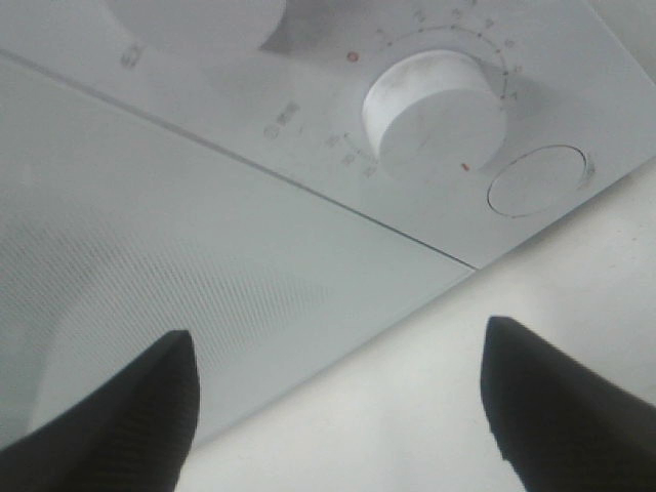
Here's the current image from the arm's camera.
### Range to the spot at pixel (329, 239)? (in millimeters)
186 mm

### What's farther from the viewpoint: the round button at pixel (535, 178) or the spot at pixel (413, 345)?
The spot at pixel (413, 345)

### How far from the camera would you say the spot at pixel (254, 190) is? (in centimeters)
16.2 cm

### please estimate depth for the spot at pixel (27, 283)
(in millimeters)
177 mm

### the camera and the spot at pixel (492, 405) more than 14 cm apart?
No

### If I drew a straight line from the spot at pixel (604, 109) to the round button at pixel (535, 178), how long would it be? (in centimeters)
3.0 cm

